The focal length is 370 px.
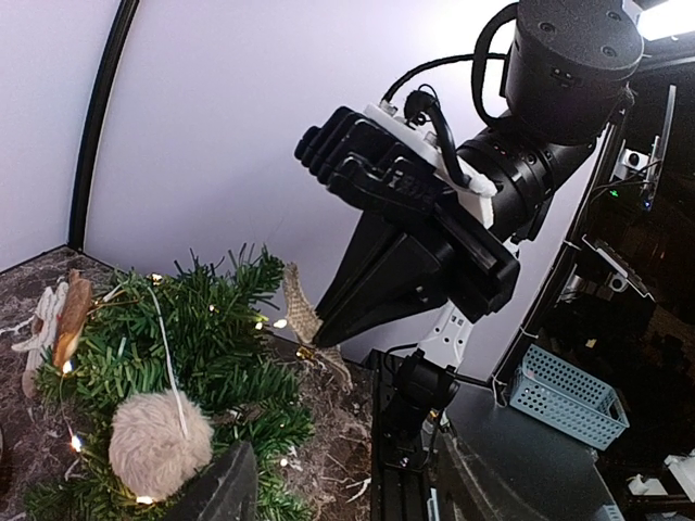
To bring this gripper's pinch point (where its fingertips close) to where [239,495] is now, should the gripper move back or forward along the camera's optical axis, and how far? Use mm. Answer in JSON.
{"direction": "back", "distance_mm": 25}

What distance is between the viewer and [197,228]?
2.316 feet

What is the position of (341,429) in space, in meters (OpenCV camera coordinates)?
(0.005, 0.243, 0.505)

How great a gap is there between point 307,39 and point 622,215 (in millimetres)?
677

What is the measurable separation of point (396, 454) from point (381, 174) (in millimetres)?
478

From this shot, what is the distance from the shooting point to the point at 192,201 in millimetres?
691

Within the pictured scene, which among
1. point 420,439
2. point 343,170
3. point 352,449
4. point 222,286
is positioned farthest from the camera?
point 420,439

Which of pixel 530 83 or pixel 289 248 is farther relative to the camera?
pixel 289 248

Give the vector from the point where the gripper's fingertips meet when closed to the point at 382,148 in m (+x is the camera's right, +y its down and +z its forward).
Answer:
(0.011, -0.088, 0.017)

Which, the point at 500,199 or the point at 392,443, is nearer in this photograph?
the point at 500,199

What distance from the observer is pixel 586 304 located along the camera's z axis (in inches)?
27.18

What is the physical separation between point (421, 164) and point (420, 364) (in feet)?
1.335

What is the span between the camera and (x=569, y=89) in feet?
0.385

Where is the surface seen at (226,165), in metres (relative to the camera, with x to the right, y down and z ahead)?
(-0.210, -0.181, 0.665)

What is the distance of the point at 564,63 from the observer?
10.9cm

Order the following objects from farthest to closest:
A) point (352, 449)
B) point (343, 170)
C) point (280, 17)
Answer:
point (280, 17) > point (352, 449) > point (343, 170)

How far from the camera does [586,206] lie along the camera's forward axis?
60.3cm

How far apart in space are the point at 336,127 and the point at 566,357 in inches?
38.06

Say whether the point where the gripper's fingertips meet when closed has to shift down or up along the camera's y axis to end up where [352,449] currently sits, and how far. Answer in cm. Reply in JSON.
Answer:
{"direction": "down", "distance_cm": 20.7}

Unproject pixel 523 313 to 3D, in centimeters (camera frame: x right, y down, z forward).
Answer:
(38.6, 10.7, 70.6)

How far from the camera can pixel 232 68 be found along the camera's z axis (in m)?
0.610

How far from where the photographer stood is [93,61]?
0.573 m

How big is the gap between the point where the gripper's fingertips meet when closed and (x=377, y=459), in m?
0.435

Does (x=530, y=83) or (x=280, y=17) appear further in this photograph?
(x=280, y=17)

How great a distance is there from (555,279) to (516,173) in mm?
601

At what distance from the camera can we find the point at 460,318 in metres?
0.457

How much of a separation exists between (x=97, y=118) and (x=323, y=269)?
583 mm
